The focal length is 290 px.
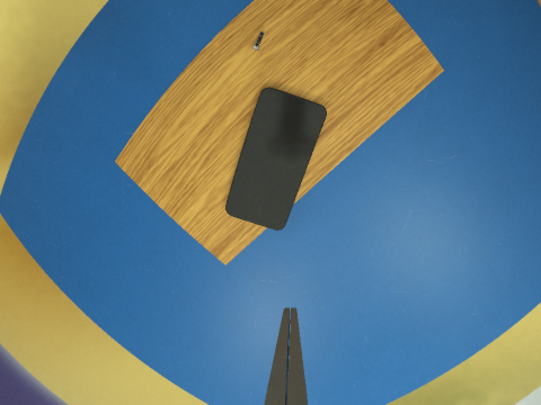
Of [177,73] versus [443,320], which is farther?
[443,320]

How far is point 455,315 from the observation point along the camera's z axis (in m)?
0.40

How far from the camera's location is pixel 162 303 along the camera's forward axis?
42.7cm

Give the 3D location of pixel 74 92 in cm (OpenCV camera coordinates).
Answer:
(-27.6, -14.9, 31.8)

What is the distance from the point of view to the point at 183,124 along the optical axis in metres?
0.32

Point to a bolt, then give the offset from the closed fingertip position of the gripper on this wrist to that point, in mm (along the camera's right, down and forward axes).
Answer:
(258,42), offset (-27, -232, 134)

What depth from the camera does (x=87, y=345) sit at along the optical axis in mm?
1925

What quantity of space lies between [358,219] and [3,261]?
284.8 centimetres

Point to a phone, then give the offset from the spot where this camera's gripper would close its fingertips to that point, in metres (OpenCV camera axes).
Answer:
(274, 158), offset (-0.006, -0.108, 0.177)

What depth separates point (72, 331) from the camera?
1.88 m

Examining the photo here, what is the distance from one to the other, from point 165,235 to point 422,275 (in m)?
0.38

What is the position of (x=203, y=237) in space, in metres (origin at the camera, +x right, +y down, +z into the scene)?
(-0.090, 0.047, 0.376)

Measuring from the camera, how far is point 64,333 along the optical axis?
1915 millimetres

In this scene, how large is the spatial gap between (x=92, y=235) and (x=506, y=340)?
2.79 m

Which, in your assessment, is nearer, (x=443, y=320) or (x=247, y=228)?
(x=247, y=228)

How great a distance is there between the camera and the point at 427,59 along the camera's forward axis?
272 millimetres

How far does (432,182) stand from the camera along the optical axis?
326 mm

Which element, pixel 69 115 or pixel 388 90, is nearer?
pixel 388 90

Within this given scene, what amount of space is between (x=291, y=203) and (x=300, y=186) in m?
0.02
